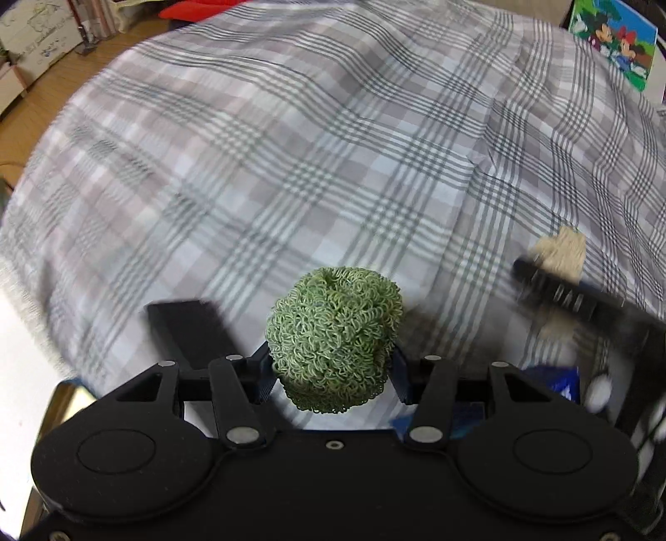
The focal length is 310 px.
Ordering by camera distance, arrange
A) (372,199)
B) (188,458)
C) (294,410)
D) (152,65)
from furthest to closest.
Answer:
1. (152,65)
2. (372,199)
3. (294,410)
4. (188,458)

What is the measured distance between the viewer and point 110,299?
9.77 inches

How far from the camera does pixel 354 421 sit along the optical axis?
0.726 feet

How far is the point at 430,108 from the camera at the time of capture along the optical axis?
345 millimetres

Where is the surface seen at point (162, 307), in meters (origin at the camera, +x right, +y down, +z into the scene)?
(-0.122, 0.026, 0.193)

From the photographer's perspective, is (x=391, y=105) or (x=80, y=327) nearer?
(x=80, y=327)

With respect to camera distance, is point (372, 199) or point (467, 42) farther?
point (467, 42)

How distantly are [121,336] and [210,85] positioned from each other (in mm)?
309

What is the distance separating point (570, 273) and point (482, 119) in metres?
0.244

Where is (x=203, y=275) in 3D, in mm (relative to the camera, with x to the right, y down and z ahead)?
(-119, 4, 262)

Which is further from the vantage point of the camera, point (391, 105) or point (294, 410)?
point (391, 105)

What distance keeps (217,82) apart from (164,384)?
0.373 m

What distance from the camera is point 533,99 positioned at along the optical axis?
353 millimetres

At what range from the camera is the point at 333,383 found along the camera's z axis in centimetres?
11.3

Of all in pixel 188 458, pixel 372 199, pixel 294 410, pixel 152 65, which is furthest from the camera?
pixel 152 65

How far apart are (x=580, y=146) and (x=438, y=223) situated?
1.147ft

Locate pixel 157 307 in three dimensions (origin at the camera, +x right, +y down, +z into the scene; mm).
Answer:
(-124, 25, 189)

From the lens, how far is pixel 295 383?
11.4 centimetres

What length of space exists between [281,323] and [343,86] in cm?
32.9

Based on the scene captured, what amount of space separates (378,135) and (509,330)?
9.66 inches

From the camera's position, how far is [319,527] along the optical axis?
37 millimetres

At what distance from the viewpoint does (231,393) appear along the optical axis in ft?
0.254

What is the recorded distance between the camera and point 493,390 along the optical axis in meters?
0.076
